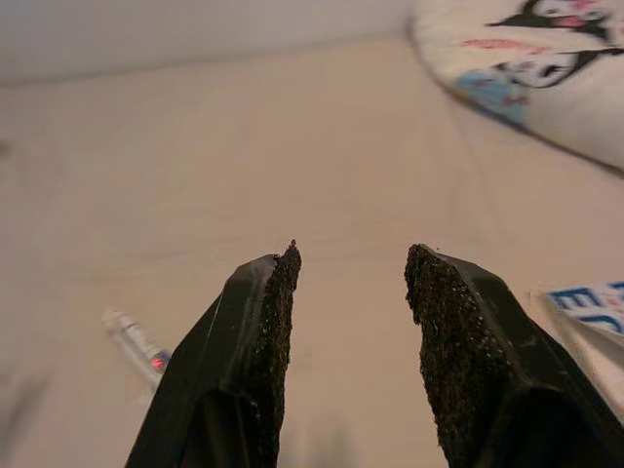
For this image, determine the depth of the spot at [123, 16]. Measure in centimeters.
~86.9cm

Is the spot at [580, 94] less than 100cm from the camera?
yes

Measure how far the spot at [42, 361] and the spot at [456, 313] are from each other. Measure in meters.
~0.499m

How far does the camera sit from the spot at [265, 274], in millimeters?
~81mm

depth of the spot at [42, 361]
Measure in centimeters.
~43.4cm

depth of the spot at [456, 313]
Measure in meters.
~0.075m

